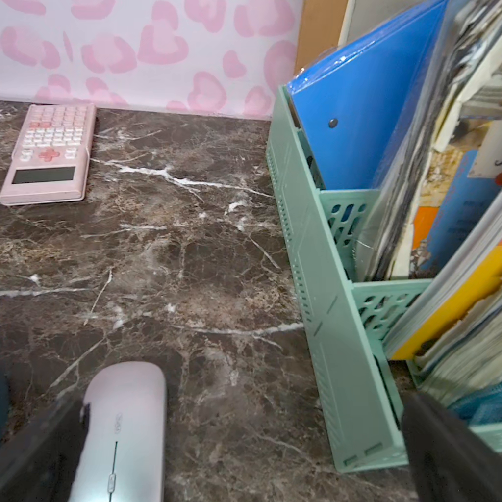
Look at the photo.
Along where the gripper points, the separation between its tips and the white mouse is 55 mm.
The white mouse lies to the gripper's left.
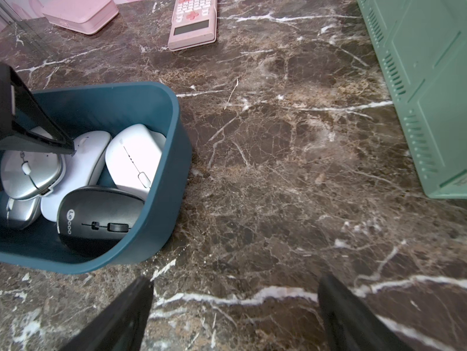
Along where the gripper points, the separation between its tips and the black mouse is 76 mm.
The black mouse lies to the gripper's left.
